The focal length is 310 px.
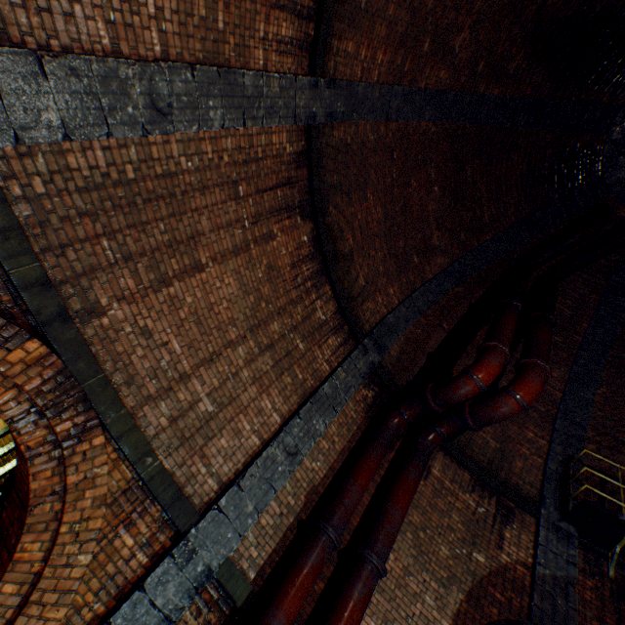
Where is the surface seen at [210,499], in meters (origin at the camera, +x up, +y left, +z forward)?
(-2.76, 1.51, 4.62)

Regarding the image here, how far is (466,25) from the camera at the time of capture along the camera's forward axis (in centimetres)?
700

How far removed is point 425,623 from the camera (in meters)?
5.25

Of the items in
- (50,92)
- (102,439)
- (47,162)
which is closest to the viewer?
(50,92)

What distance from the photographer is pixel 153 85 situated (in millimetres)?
3363

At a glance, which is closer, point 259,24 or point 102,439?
point 102,439

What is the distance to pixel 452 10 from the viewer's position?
6652 mm

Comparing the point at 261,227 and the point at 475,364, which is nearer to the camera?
the point at 261,227

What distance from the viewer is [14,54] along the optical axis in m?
2.48

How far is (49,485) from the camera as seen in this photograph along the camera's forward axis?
135 inches

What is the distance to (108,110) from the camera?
10.3 feet

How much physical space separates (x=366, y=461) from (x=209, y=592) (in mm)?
3072

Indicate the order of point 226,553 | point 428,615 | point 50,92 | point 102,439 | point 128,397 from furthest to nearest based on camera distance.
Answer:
point 428,615, point 226,553, point 128,397, point 102,439, point 50,92

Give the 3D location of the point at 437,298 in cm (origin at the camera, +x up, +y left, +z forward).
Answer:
(42, -371, 932)

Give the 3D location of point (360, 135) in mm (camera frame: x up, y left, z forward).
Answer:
(4052, -1105, 7145)

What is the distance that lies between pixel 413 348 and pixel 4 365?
821 centimetres

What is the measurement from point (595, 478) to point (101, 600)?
10.1 m

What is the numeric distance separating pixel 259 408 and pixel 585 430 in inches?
338

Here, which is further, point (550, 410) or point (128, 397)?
point (550, 410)

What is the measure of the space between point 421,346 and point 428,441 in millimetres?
2977

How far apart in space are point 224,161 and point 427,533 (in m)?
7.71

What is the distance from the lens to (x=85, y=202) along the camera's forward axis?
3.39 m

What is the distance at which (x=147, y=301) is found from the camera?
4160 mm
